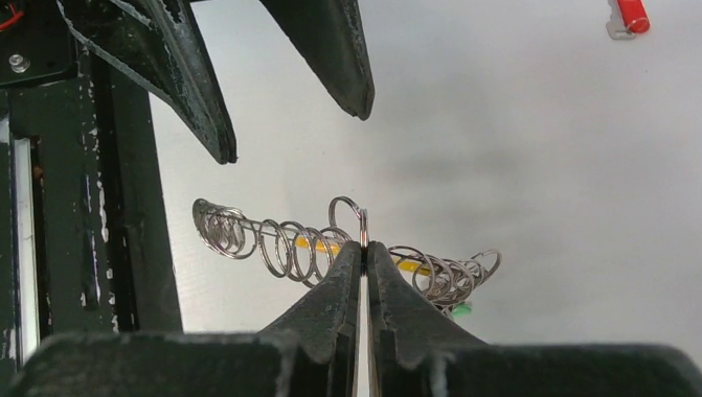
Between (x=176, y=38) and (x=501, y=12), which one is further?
(x=501, y=12)

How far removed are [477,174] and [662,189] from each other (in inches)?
5.74

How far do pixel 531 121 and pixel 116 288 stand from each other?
331 mm

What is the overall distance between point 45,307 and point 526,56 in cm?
40.7

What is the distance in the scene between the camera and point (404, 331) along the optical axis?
0.080m

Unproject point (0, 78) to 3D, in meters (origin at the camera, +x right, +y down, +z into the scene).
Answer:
(-0.267, -0.091, 0.351)

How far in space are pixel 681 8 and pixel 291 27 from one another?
41.9cm

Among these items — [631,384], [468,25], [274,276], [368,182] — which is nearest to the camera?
[631,384]

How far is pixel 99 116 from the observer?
1.157ft

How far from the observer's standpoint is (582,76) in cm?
37.0

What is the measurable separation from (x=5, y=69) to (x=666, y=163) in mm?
521

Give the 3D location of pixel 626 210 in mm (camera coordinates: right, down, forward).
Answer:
(209, 9, 331)

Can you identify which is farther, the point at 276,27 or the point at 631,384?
the point at 276,27

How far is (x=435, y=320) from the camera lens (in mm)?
85

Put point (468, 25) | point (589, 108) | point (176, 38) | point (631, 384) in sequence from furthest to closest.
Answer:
1. point (468, 25)
2. point (589, 108)
3. point (176, 38)
4. point (631, 384)

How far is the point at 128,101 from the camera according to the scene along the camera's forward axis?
361 millimetres

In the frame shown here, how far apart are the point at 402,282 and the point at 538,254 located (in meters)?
0.246

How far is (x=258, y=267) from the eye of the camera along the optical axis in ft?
1.031

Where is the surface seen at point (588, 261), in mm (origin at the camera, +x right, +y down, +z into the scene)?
(172, 46, 318)

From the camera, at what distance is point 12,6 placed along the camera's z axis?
0.367 m

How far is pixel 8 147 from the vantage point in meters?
0.336

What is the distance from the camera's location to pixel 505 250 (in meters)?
0.320

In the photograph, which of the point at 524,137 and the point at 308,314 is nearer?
the point at 308,314
